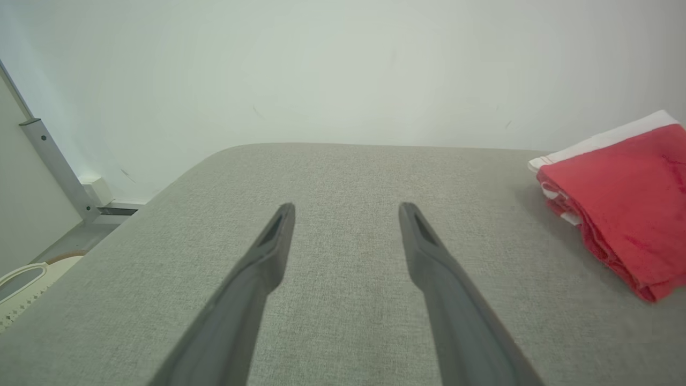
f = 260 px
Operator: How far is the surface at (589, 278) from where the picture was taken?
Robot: 21.3 cm.
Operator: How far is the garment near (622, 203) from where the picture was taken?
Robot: 21.8 cm.
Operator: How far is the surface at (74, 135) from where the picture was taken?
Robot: 73.0 cm.
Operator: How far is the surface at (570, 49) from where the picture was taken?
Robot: 49.1 cm.
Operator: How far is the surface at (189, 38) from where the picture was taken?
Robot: 56.1 cm.
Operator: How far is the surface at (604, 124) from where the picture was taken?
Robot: 55.2 cm.
